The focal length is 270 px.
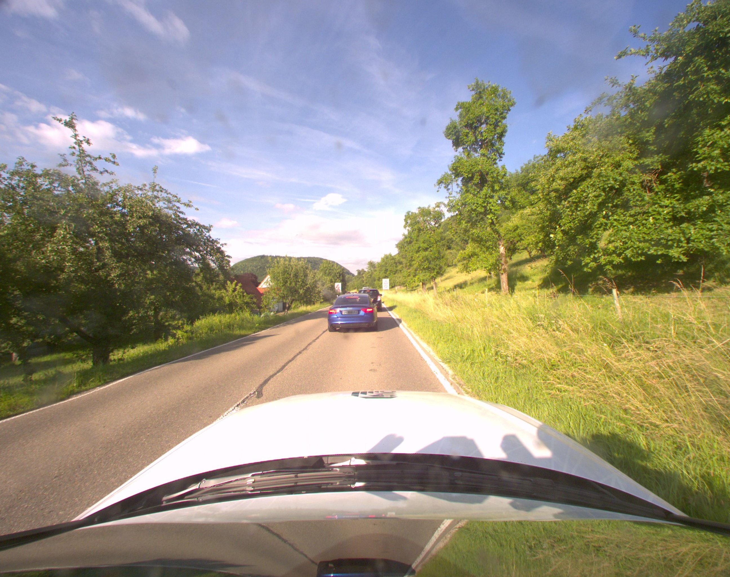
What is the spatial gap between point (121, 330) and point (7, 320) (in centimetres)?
337

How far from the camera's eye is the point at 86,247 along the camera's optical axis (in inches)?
310

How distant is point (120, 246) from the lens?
9.17 metres

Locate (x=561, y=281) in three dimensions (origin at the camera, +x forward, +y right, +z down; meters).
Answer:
(13.10, 9.18, -0.27)

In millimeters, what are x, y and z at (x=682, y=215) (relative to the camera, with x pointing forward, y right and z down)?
(6303, 7202, -1625)

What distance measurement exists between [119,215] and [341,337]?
825cm

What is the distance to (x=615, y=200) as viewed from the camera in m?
7.36

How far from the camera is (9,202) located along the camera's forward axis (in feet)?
25.2

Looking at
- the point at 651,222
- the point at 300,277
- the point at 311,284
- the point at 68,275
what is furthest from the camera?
the point at 311,284

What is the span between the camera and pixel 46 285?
25.4 ft

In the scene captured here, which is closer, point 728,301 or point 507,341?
point 507,341

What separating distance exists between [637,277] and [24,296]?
1899cm

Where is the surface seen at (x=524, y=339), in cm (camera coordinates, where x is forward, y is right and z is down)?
(517, 293, 98)

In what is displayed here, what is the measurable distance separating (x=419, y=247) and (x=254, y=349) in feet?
66.2

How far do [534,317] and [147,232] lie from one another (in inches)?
484

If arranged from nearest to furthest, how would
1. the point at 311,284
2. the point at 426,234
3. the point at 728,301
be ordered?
the point at 728,301
the point at 426,234
the point at 311,284

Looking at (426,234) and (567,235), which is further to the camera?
(426,234)

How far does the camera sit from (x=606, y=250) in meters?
7.57

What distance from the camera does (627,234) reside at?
6990mm

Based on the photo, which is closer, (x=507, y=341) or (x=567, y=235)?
(x=507, y=341)

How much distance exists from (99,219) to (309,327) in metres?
7.64

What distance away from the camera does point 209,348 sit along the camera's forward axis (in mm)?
8296

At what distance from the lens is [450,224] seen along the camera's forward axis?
43.1 ft
